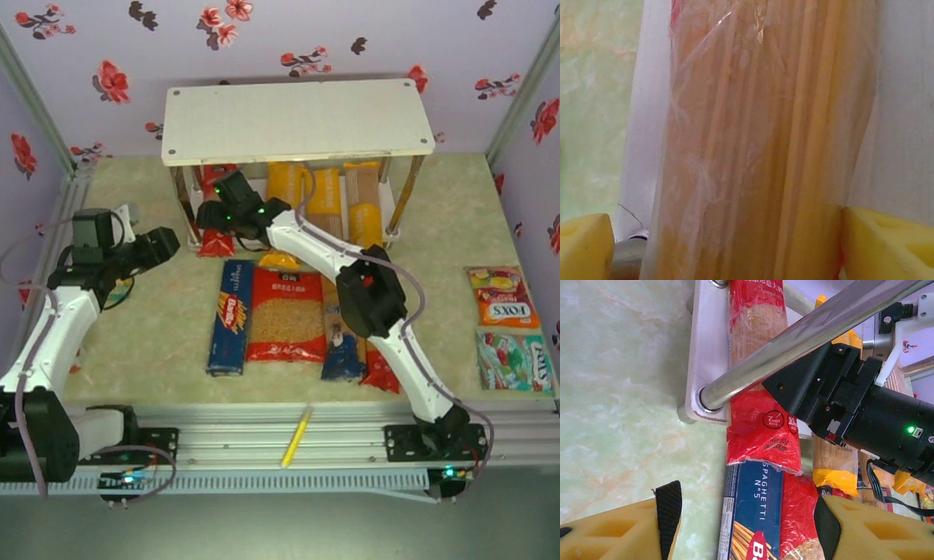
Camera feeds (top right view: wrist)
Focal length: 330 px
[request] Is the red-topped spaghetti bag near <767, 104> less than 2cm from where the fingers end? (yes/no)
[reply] no
